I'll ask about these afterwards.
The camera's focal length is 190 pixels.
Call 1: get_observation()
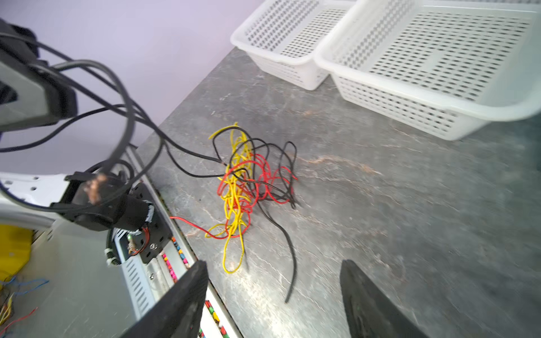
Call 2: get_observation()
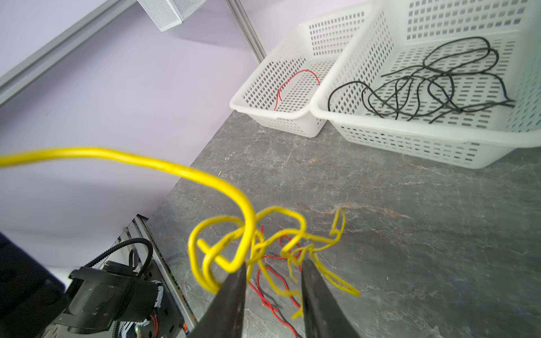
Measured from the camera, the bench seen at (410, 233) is twenty-five centimetres away.
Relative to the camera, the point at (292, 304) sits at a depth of twenty-seven centimetres.
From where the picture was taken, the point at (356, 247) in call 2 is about twenty-seven centimetres away.
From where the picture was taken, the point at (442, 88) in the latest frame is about thirty-two centimetres away.
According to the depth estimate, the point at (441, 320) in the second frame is twenty centimetres from the camera.
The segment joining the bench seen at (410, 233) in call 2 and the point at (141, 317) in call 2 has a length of forty-seven centimetres.
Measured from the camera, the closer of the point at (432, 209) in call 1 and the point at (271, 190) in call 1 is the point at (432, 209) in call 1.
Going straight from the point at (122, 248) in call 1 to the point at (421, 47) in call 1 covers seventy-three centimetres.
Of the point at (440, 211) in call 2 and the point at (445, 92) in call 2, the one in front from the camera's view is the point at (440, 211) in call 2.
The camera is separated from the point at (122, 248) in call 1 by forty-two centimetres.
